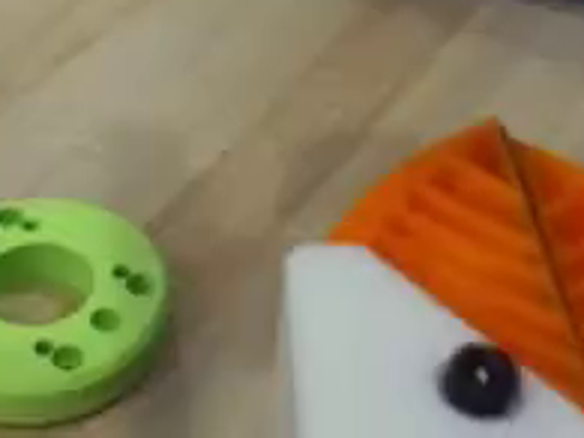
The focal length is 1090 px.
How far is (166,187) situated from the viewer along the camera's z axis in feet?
1.43

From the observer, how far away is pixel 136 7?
0.53 m

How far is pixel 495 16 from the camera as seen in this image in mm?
554

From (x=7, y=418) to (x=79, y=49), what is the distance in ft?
0.70

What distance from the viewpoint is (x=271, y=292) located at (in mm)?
400

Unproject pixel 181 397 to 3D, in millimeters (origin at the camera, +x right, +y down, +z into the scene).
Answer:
(-37, 58, 363)

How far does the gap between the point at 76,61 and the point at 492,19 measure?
0.691ft

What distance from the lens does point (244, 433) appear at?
1.161 ft

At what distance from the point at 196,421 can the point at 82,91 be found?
0.605ft

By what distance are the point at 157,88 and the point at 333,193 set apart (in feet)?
0.33

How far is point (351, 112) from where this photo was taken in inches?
19.06

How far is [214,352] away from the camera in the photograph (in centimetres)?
37.8

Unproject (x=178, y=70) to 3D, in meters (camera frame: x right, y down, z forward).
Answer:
(-0.053, -0.069, 0.497)

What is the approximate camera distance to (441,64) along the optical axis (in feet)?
1.70

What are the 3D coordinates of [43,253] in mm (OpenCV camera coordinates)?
(-88, 12, 383)

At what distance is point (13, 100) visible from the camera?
0.47 metres

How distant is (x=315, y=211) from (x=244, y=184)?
3.2 centimetres

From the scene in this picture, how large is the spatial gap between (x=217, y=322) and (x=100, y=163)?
0.320ft
